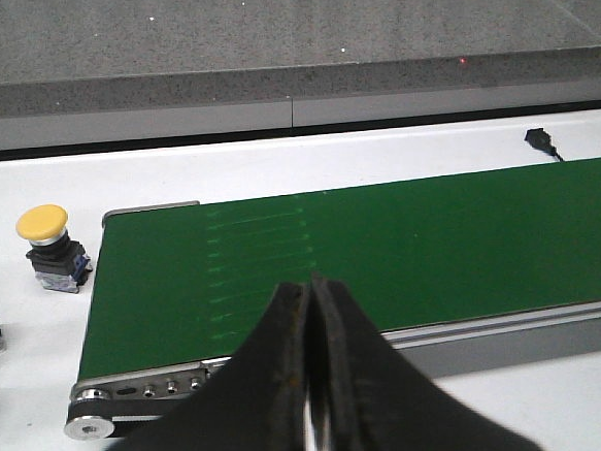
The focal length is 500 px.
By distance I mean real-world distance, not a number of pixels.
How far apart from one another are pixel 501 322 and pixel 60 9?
65.4cm

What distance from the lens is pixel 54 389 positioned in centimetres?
39.2

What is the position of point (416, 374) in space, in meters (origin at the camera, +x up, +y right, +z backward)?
(-0.022, 0.018, -0.078)

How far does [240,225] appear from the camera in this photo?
0.42m

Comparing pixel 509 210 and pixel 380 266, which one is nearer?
pixel 380 266

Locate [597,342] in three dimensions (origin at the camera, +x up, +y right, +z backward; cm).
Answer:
(-9.0, 23.1, -39.9)

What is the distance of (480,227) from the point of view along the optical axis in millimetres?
410

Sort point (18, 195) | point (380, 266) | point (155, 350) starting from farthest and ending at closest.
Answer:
point (18, 195) > point (380, 266) > point (155, 350)

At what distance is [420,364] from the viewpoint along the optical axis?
0.37 meters

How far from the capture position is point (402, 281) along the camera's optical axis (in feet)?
1.22

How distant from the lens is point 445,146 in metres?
0.60

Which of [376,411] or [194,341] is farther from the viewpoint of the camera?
[194,341]

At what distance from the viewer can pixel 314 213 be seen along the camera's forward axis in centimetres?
42.5

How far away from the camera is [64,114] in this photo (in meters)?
0.57

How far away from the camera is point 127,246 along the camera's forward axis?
1.312 feet

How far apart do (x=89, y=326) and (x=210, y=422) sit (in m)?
0.32

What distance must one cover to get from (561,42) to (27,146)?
0.64m

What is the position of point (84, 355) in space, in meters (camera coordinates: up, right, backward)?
(-0.083, -0.139, -0.334)

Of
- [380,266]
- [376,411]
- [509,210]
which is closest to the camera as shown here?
[376,411]

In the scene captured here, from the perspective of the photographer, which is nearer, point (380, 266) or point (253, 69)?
point (380, 266)

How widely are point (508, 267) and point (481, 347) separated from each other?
0.203 ft

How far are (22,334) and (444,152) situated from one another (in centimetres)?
46.8

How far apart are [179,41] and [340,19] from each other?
207 millimetres
